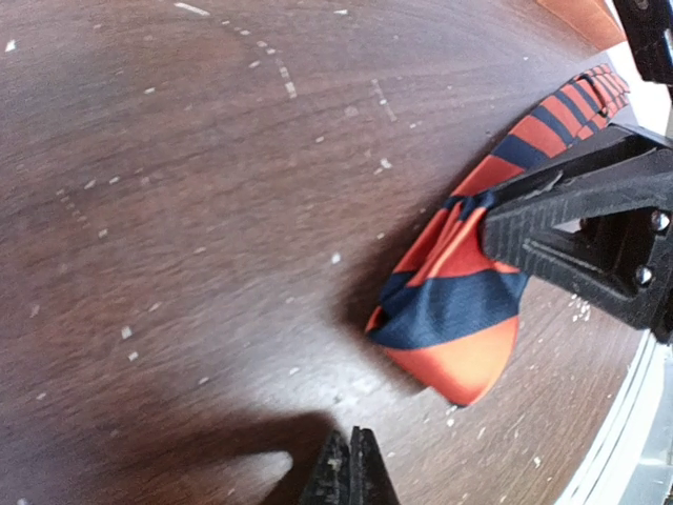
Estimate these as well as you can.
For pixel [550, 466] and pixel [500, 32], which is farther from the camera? pixel [500, 32]
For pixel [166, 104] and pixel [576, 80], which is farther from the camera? pixel [576, 80]
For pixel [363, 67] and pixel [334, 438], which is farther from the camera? pixel [363, 67]
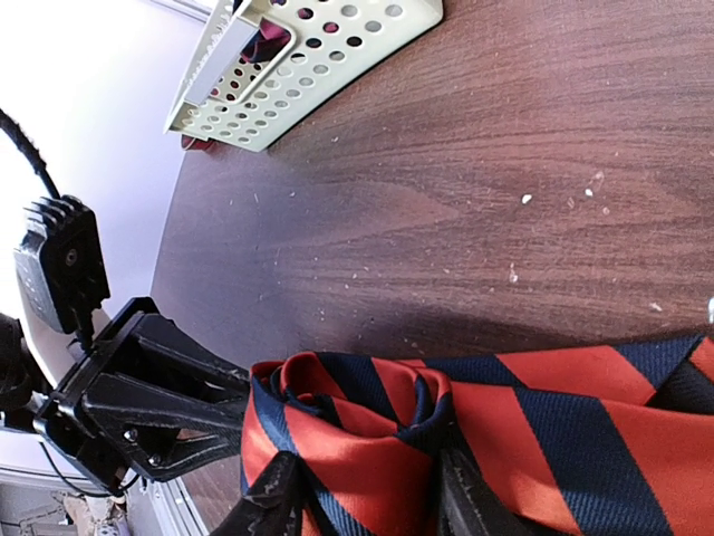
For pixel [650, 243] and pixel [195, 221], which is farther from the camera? pixel [195, 221]
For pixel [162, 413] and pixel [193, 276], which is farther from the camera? pixel [193, 276]
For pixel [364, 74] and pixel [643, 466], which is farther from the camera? pixel [364, 74]
